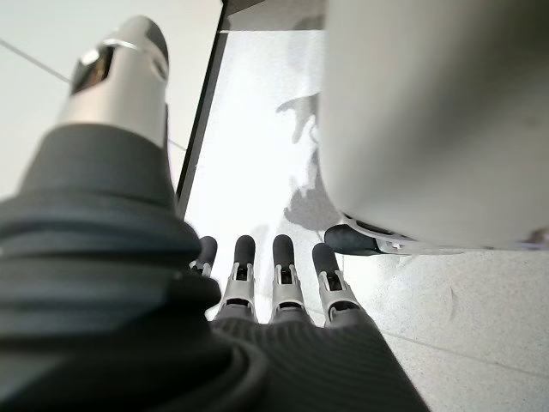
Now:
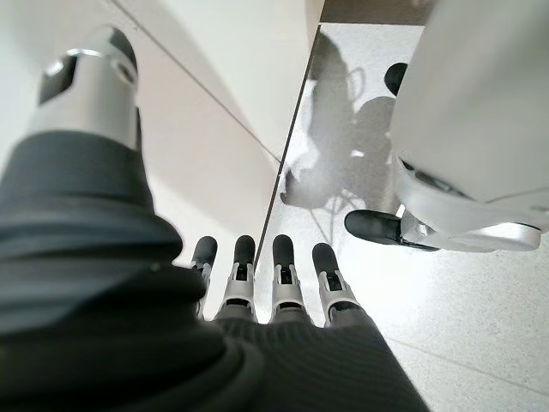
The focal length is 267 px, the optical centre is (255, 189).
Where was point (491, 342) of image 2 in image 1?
[372, 298]
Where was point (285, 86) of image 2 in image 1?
[177, 80]
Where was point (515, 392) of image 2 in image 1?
[397, 343]
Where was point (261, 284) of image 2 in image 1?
hidden
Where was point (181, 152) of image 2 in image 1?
[24, 121]
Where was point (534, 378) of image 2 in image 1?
[412, 329]
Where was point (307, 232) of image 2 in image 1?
[219, 215]
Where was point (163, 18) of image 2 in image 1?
out of view
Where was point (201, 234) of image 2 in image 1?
hidden
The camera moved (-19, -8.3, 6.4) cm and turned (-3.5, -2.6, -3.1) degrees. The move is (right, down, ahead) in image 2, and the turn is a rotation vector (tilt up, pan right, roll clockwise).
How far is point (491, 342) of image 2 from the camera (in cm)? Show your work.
Same point in image 1: (372, 298)
Lens distortion: too large to triangulate
Depth by eye ~ 54.7 cm
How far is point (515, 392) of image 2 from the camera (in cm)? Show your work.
Same point in image 1: (397, 343)
Lens distortion: too large to triangulate
Depth by eye ~ 52.3 cm
